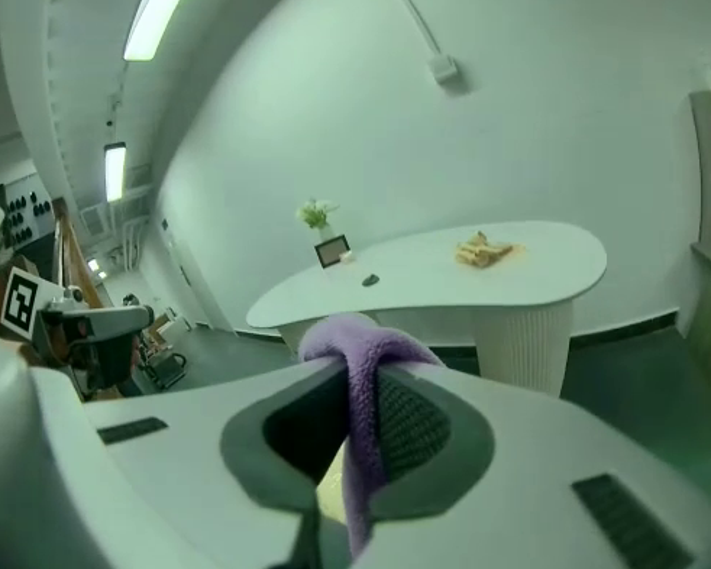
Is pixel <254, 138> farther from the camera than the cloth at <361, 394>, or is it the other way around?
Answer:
pixel <254, 138>
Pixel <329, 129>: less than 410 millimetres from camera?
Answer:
nope
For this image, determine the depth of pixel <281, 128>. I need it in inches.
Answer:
37.4 inches
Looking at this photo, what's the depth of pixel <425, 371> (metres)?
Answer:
0.093 metres
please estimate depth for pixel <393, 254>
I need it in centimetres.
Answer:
81.9 centimetres
